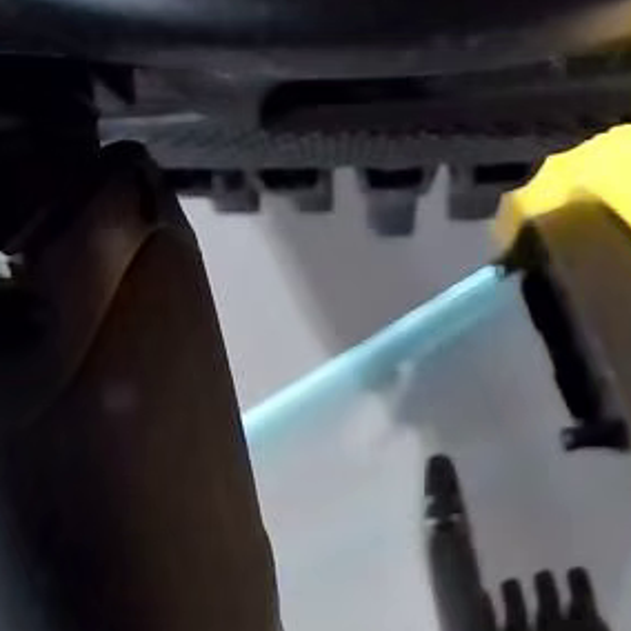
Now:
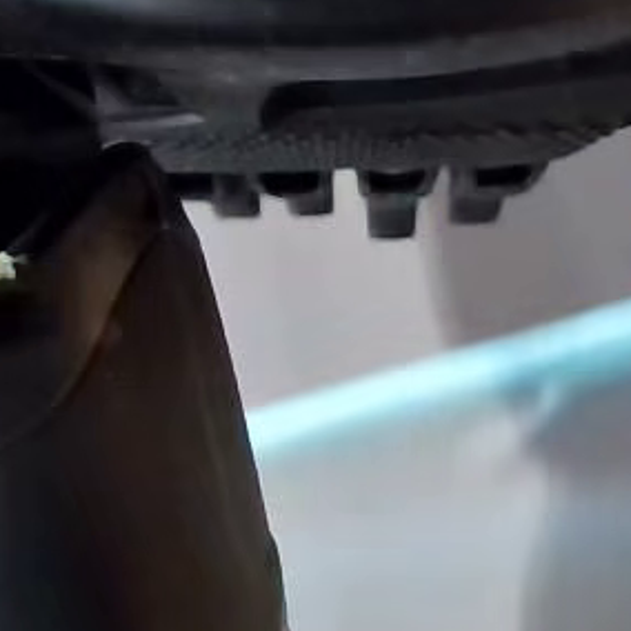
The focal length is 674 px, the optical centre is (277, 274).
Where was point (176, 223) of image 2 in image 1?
on the gripper
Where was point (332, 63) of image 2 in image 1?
on the gripper
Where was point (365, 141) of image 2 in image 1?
on the gripper
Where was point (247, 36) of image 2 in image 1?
on the gripper
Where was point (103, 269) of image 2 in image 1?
on the gripper
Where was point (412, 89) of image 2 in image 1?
on the gripper
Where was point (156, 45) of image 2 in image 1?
on the gripper
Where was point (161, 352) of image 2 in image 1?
on the gripper
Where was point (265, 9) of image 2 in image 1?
on the gripper
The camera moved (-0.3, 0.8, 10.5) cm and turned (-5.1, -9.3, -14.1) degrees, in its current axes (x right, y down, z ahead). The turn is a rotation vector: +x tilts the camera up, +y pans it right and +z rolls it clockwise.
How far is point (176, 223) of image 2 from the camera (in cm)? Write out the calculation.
Match in image 1: it moves with the camera, so can't triangulate
Depth by eye: about 7.4 cm
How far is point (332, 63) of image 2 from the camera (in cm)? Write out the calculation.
Match in image 1: it moves with the camera, so can't triangulate
Depth by eye: about 6.5 cm
